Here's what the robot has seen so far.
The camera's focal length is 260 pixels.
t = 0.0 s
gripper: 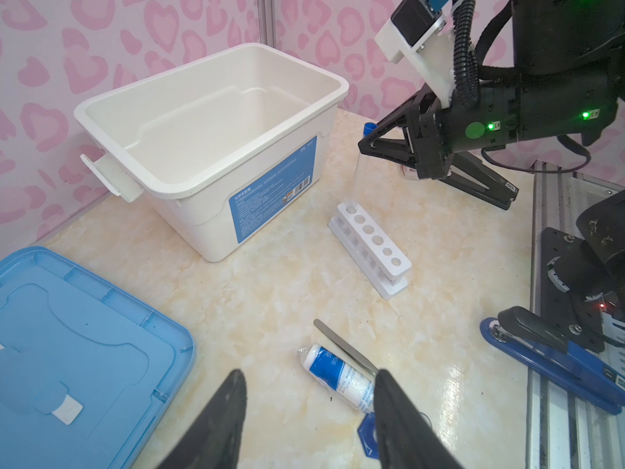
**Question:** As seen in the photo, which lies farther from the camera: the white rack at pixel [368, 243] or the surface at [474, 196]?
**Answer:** the surface at [474, 196]

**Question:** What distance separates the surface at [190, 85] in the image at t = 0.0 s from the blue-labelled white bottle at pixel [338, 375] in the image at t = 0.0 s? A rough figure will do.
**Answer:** about 46 cm

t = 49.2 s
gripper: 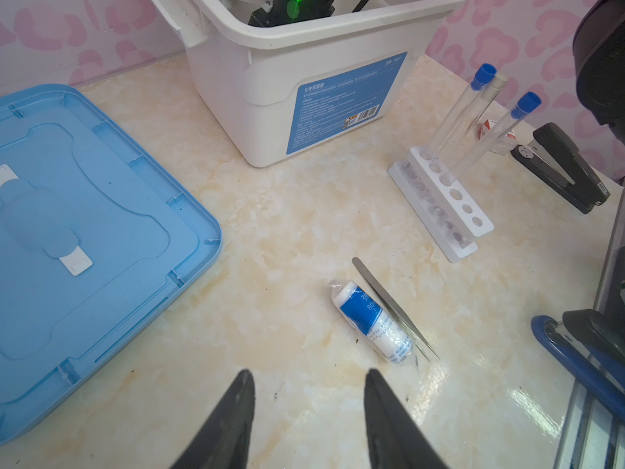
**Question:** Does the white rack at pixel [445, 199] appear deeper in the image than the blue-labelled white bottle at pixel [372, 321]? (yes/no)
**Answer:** yes

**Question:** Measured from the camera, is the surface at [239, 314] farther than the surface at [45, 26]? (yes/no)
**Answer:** no

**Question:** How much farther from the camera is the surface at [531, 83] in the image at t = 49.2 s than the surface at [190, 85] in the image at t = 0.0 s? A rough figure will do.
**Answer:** 14 cm

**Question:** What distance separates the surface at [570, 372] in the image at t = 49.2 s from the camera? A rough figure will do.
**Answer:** about 31 cm

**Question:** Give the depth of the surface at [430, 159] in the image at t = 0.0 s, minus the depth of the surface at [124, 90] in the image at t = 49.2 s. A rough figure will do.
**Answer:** -13 cm

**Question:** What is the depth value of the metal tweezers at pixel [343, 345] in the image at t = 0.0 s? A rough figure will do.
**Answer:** about 34 cm

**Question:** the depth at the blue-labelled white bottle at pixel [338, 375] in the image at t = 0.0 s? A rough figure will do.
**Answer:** about 30 cm

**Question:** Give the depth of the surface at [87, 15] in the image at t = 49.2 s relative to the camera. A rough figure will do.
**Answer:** about 36 cm

